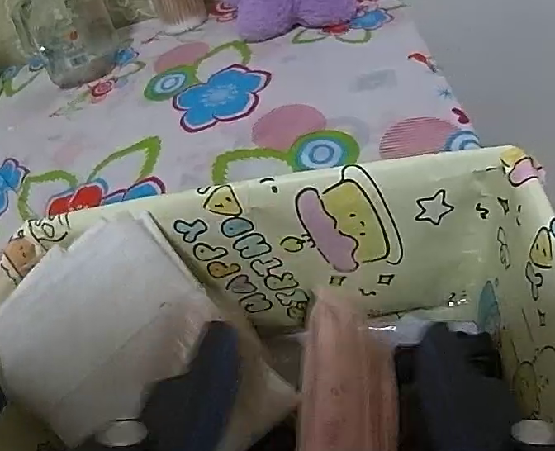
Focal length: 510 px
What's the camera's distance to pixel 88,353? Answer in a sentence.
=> Looking through the camera, pixel 88,353 is about 14.8cm away.
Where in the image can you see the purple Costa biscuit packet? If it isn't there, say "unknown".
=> unknown
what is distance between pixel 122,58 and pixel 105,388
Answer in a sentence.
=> Between pixel 122,58 and pixel 105,388, the distance is 45.5cm.
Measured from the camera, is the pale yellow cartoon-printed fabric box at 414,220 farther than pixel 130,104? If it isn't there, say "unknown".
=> No.
